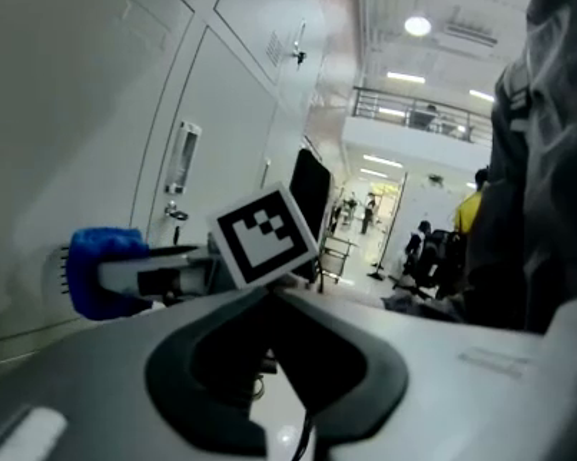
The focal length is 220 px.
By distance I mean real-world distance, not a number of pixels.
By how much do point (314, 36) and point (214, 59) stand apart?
1.801 feet

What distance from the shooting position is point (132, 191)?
218 mm

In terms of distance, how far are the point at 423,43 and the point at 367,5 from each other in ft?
4.369

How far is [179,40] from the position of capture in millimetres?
183

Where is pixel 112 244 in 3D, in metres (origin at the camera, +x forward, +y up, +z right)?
(0.155, -0.017, -0.151)

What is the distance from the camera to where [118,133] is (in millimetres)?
173

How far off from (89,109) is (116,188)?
9.2 centimetres

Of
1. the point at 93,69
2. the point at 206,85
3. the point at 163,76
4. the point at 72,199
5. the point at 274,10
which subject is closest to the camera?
the point at 93,69

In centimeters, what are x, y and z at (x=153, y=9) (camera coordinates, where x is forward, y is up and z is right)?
(13.3, 23.7, -14.4)

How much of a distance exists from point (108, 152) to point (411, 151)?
448.8 centimetres

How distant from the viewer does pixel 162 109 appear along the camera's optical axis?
0.690 feet

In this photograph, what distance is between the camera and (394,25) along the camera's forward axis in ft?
9.134

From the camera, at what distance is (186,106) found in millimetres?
243

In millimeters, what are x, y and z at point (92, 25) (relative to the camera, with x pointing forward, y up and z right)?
(93, 179, -176)

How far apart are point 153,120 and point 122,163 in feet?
0.213

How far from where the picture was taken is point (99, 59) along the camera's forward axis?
0.387 feet

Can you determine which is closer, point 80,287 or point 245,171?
point 80,287

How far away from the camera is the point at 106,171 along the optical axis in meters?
0.178

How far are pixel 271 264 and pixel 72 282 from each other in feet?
0.591

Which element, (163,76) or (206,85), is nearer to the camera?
(163,76)

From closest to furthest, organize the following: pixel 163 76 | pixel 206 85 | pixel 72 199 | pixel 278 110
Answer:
pixel 72 199
pixel 163 76
pixel 206 85
pixel 278 110

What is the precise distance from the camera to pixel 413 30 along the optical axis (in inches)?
108.44

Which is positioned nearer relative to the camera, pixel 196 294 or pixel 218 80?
pixel 196 294
